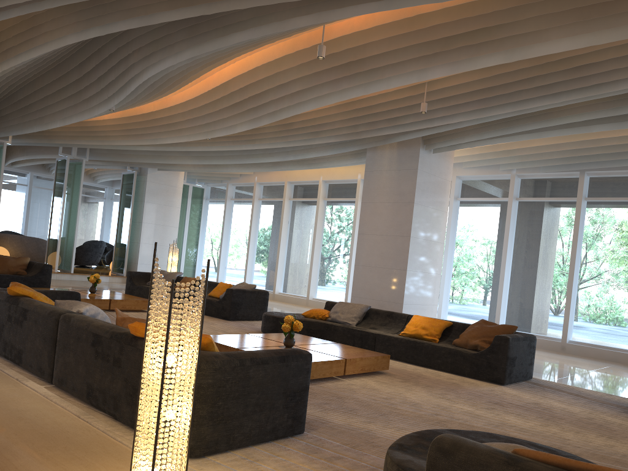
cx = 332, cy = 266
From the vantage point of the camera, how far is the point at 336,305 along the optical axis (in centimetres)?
864

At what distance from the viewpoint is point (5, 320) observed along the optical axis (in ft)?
16.3

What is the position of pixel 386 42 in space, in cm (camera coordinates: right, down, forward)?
(63, -264, 639)

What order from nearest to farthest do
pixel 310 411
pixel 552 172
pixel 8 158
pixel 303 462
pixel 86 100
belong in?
1. pixel 303 462
2. pixel 310 411
3. pixel 86 100
4. pixel 552 172
5. pixel 8 158

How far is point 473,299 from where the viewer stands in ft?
39.3

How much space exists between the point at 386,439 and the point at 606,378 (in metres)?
5.36

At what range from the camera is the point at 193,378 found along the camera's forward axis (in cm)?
245

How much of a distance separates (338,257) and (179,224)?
20.4ft

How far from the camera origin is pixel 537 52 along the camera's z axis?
5.48 metres

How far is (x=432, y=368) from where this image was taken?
6.92 metres

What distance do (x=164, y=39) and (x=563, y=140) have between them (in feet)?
22.8

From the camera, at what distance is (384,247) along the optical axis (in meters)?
10.4

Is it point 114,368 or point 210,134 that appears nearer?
point 114,368

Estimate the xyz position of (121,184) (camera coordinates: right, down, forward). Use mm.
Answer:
(-6611, -2587, 17033)

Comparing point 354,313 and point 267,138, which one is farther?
point 267,138

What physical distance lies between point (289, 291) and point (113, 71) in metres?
8.57

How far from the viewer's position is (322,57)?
6.18m

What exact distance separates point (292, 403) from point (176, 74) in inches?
255

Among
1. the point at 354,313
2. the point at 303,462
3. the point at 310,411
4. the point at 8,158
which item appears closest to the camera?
the point at 303,462

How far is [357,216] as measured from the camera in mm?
14067

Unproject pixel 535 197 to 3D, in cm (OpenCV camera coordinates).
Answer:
(416, -142, 1115)

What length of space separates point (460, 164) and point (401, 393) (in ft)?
26.3

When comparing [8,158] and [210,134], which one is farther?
[8,158]
